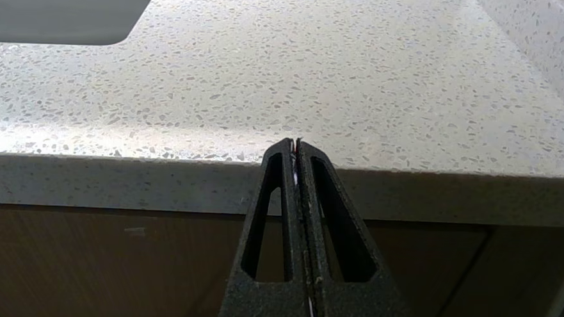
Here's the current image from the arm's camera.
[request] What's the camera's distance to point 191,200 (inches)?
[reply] 7.6 in
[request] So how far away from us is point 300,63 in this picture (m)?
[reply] 0.262 m
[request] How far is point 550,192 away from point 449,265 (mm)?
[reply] 63 mm
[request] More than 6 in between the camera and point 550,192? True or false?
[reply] true
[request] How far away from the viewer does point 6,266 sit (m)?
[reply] 0.230 m
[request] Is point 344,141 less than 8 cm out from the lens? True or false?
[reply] false
